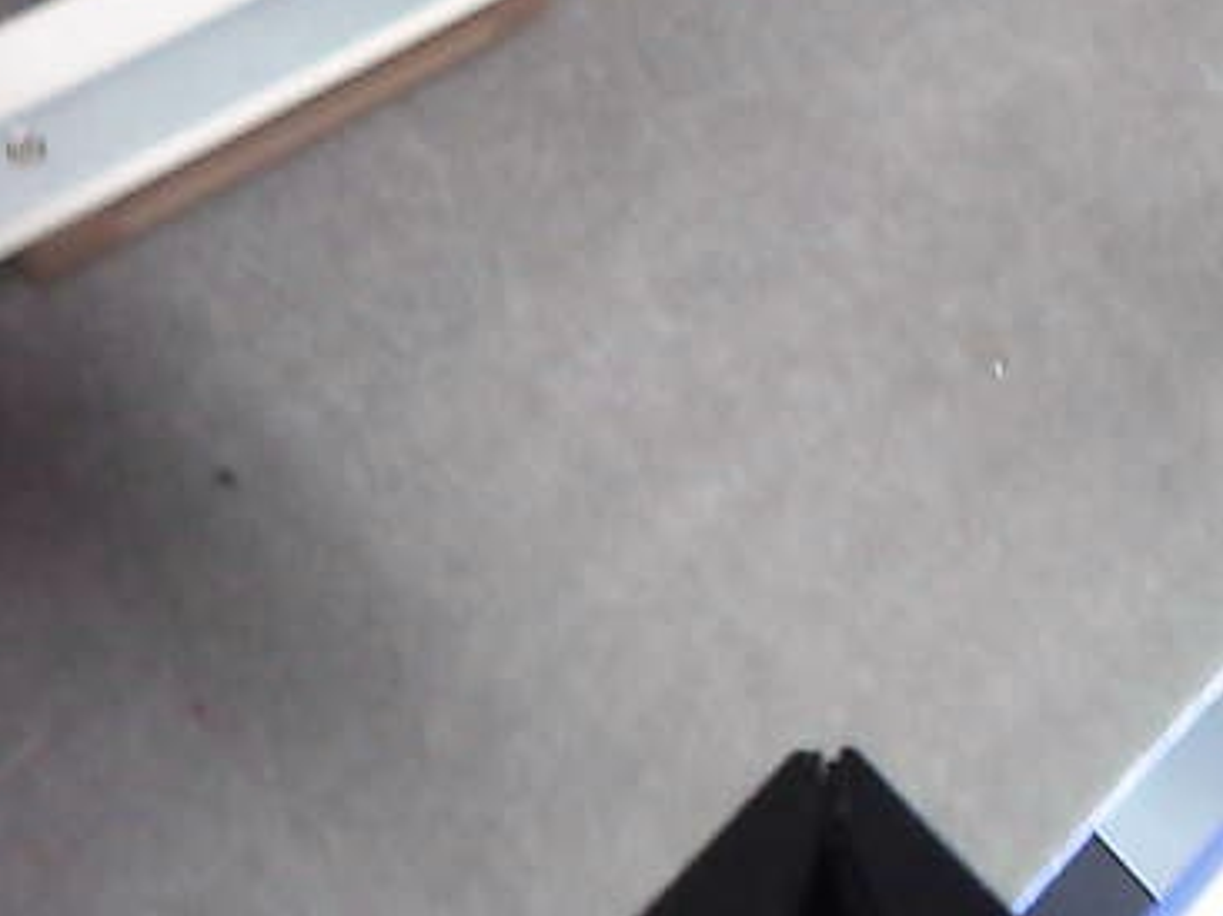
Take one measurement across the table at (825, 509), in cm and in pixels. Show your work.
True span ≈ 23.4 cm
Endpoints: (501, 52), (1061, 843)
Span in pixels = √((1061 − 501)² + (843 − 52)²) = 969 px
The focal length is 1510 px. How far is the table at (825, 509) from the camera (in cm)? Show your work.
Depth = focal length × true span / span in pixels = 1510 × 23.4 / 969 = 36.5 cm
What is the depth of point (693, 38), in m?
0.393
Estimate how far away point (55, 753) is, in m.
0.296
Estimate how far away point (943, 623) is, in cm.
35.9
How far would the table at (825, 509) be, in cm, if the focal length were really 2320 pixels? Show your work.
Depth = focal length × true span / span in pixels = 2320 × 23.4 / 969 = 56.0 cm
